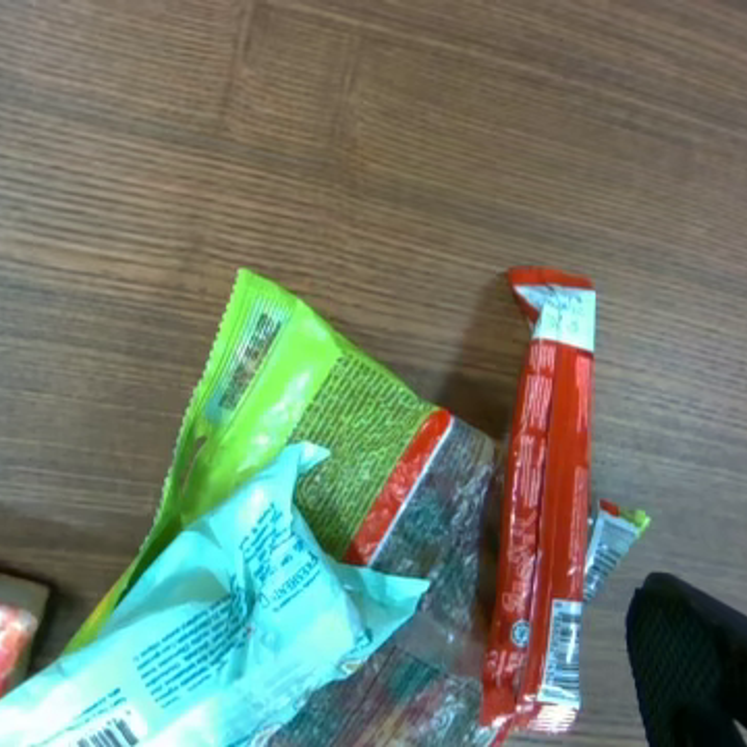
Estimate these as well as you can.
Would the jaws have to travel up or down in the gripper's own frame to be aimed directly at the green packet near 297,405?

down

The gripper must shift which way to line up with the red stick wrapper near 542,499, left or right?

right

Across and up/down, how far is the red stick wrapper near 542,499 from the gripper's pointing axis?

right: 7.9 cm, down: 5.9 cm

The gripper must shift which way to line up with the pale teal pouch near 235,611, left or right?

left

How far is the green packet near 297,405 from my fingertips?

11.9 cm

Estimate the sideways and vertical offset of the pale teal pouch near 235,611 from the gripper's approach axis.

left: 1.6 cm, down: 6.3 cm

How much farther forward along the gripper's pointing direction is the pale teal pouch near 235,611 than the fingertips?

6.3 cm

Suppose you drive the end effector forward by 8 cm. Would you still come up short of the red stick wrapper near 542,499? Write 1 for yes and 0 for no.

1

